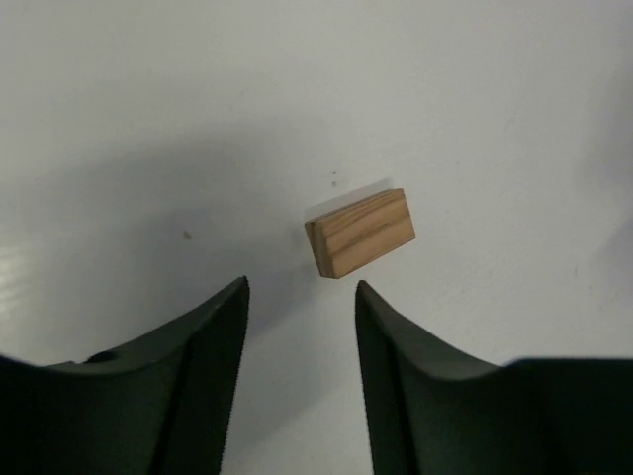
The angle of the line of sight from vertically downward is 33 deg.
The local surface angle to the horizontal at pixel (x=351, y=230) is 1 deg.
